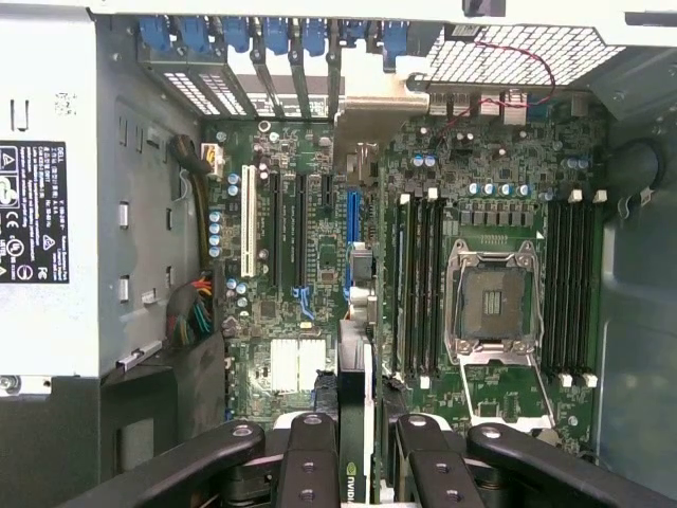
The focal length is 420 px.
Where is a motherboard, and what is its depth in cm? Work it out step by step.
Pixel: (476, 214)
Edge pixels: (215, 260), (598, 278)
Apparent size = sqrt((598 - 215)^2 + (278 - 260)^2) = 383 px
True size: about 31.5 cm
Depth = focal length * true size / apparent size = 420 * 31.5 / 383 = 34.5 cm
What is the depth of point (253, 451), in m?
0.092
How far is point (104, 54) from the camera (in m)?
0.192
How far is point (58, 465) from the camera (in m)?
0.192
